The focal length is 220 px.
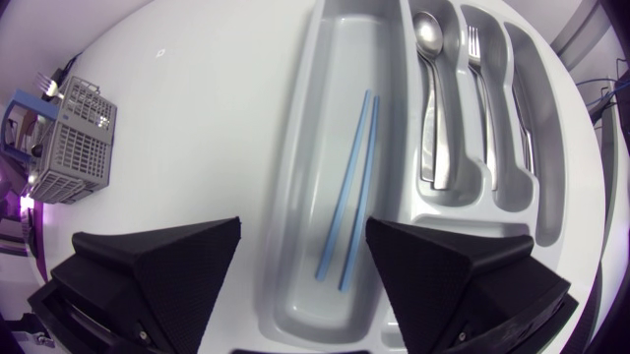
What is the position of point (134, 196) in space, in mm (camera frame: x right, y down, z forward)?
(-222, 39, 225)

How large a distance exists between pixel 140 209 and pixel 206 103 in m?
0.16

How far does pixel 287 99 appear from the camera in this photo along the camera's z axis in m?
0.22

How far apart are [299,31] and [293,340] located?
31.7cm

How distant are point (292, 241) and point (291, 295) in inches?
2.07

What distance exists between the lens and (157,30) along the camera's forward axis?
31.1 centimetres

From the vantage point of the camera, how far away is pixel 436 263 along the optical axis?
53 millimetres

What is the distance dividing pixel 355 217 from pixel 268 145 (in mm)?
104

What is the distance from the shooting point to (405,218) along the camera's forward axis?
0.433 feet

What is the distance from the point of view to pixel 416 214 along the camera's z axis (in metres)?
0.13

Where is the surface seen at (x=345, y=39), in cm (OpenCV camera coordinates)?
(4.4, -14.3, 22.3)

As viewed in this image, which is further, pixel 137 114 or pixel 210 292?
pixel 137 114

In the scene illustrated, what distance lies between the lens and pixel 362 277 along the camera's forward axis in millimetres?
164

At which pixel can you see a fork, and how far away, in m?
[483,80], 0.184 m

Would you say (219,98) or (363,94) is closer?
(363,94)

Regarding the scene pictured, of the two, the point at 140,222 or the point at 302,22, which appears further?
the point at 302,22

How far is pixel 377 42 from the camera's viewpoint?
217 millimetres

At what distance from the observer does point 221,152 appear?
0.707 feet

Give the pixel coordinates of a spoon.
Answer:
(431, 98)
